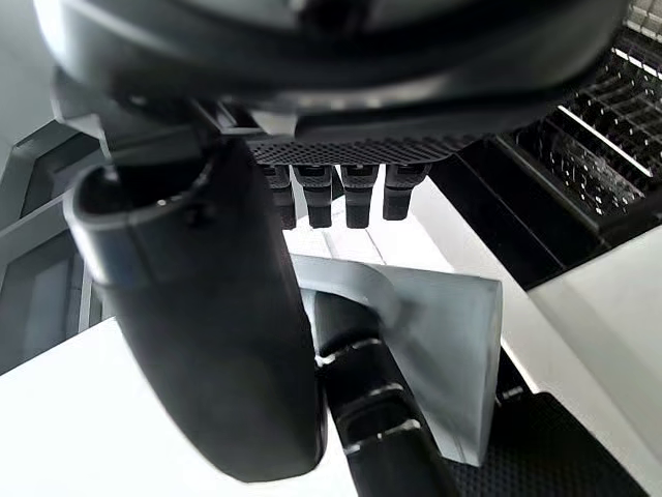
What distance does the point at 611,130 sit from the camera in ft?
1.213

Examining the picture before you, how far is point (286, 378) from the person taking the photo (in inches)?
2.47

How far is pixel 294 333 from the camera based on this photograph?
0.203 feet

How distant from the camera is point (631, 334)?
9.94 inches

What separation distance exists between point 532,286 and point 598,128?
24.2 centimetres

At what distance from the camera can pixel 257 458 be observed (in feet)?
0.231

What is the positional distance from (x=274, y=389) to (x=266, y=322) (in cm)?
1.7

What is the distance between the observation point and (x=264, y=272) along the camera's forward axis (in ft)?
0.173

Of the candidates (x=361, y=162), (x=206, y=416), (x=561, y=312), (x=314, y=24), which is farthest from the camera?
(x=561, y=312)

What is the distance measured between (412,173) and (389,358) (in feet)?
0.259

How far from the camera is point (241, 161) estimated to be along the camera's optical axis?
0.161 feet

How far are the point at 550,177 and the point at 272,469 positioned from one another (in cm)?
40.9

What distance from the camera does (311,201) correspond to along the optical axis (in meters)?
0.159

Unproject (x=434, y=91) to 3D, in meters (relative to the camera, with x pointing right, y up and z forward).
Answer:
(0.014, 0.023, 0.045)

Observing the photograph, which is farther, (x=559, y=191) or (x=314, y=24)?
(x=559, y=191)

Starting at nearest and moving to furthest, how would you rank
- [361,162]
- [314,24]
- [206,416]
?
[314,24] < [206,416] < [361,162]

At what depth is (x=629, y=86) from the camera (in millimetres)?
380

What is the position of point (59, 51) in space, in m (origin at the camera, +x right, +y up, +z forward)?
(-0.037, 0.027, 0.041)

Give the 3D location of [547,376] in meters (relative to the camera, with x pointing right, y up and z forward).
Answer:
(0.161, -0.093, 0.236)

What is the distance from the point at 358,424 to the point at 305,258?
0.177ft

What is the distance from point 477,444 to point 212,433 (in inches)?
3.52

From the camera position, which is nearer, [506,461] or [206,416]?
[206,416]

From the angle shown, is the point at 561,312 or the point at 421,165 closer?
the point at 421,165
